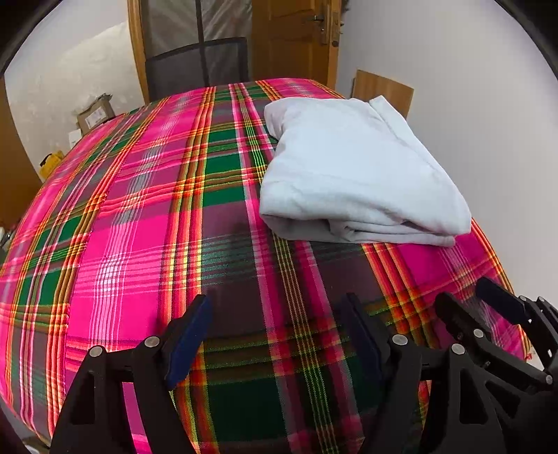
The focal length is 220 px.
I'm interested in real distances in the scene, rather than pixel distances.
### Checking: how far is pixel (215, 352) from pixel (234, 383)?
2.1cm

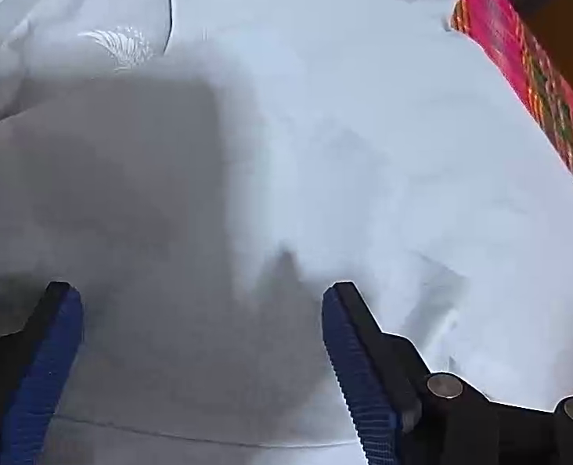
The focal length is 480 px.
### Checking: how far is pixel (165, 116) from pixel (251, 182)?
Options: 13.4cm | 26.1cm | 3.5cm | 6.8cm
3.5cm

